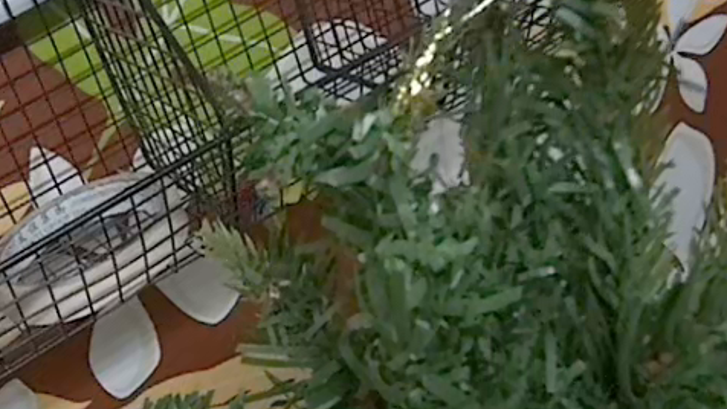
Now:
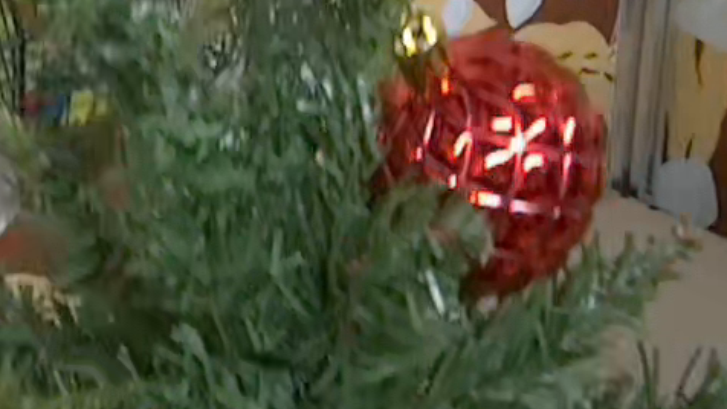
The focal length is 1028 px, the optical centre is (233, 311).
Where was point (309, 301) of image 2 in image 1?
out of view
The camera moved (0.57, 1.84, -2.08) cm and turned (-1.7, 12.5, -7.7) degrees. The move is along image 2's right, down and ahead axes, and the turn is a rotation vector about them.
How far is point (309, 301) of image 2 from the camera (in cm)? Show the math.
Match in image 1: out of view, so can't triangulate
Depth by eye ≈ 21.0 cm
